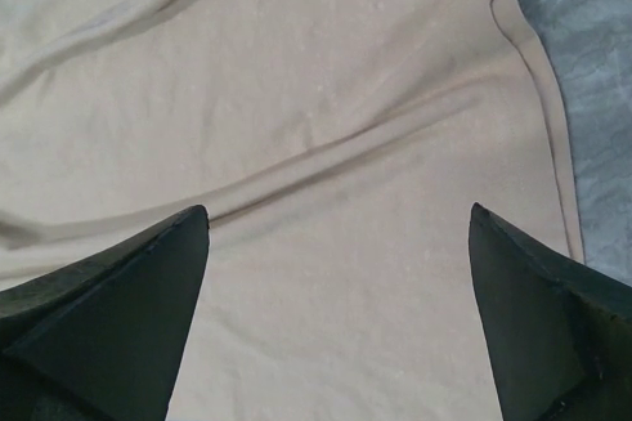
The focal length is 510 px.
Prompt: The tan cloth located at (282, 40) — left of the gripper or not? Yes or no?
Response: yes

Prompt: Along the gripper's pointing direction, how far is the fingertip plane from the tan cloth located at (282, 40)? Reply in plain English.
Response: Along the tool axis, the tan cloth located at (282, 40) sits beyond the tool tip by 138 mm.

